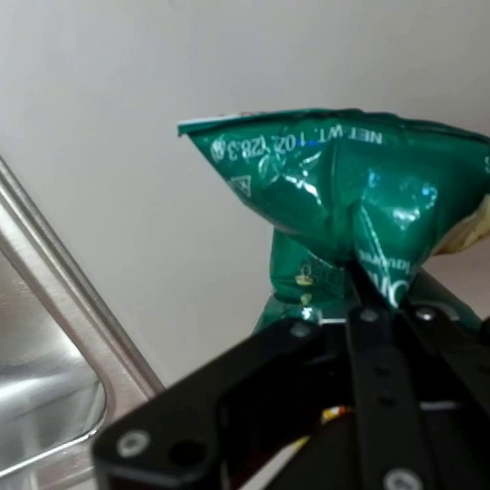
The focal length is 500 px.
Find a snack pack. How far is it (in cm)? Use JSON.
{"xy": [381, 189], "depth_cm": 12.9}
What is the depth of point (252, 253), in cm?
32.1
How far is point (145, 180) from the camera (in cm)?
29.7
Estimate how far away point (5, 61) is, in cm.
26.4
